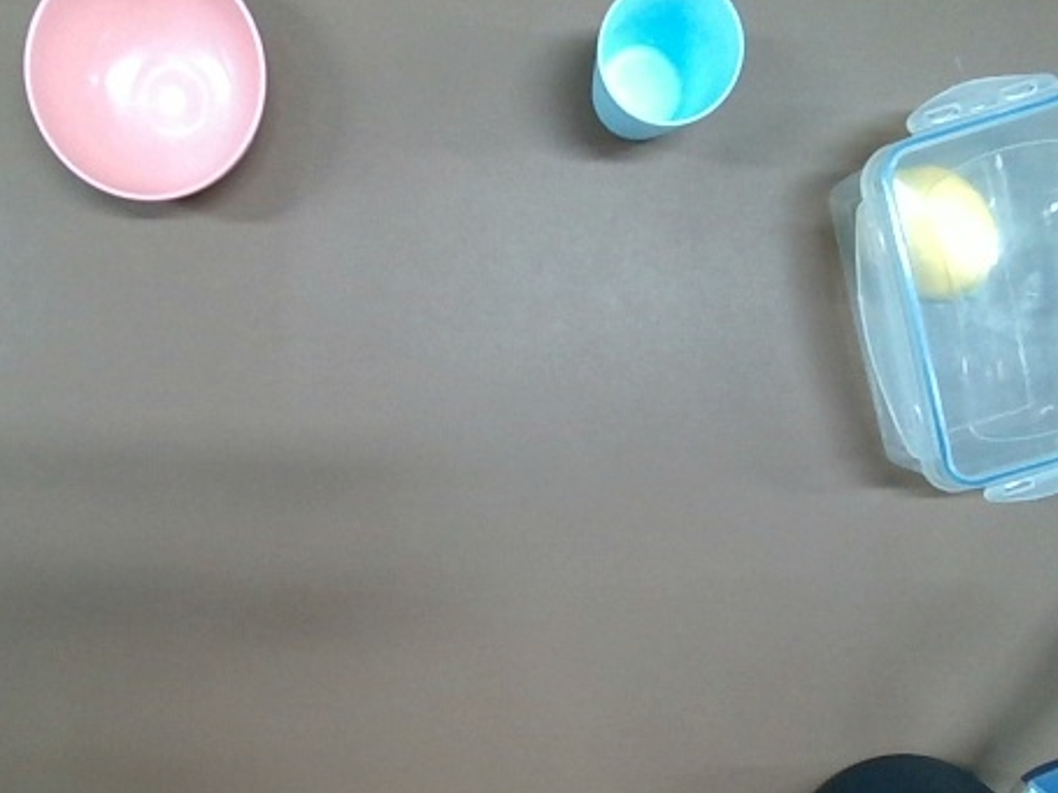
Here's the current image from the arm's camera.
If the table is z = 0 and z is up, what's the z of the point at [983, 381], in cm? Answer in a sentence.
The point at [983, 381] is 3.4 centimeters above the table.

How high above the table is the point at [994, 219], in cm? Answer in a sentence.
Measured up from the table, the point at [994, 219] is at 3.5 centimeters.

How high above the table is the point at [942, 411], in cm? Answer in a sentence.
The point at [942, 411] is 3.2 centimeters above the table.

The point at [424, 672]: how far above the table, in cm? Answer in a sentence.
Measured up from the table, the point at [424, 672] is at 0.0 centimeters.

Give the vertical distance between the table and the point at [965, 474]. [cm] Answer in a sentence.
Relative to the table, the height of the point at [965, 474] is 4.7 centimeters.

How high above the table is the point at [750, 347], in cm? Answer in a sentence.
Relative to the table, the height of the point at [750, 347] is 0.0 centimeters.

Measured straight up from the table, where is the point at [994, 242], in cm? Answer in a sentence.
Relative to the table, the height of the point at [994, 242] is 3.5 centimeters.

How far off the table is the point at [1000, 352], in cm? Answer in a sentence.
The point at [1000, 352] is 3.5 centimeters above the table.

